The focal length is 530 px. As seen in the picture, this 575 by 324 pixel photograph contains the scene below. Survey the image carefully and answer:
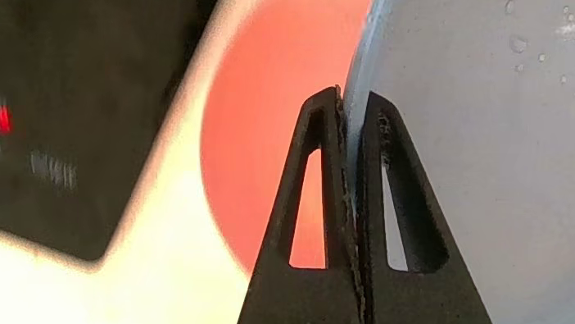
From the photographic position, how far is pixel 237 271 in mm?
284

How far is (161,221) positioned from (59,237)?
5.0cm

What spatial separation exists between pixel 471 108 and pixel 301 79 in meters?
0.09

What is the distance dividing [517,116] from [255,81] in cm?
10.3

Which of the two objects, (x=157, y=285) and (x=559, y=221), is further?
(x=157, y=285)

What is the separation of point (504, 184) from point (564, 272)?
5.1 cm

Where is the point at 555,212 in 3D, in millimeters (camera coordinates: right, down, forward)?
(101, 19, 199)

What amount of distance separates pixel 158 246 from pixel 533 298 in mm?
174

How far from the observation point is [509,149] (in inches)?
7.14

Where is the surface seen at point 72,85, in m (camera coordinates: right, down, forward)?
(-0.098, -0.035, 0.242)

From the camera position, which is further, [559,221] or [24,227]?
[24,227]

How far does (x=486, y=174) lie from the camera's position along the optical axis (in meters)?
0.18

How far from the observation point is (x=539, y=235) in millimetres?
199

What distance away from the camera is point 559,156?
7.55 inches

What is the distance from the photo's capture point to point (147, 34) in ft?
0.78

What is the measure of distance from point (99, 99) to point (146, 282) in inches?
3.88

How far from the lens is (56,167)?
0.831 feet

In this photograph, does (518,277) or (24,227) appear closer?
(518,277)

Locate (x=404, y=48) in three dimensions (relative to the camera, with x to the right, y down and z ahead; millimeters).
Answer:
(33, -32, 150)

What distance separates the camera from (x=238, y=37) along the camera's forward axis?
0.22m

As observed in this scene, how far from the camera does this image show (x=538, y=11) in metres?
0.17
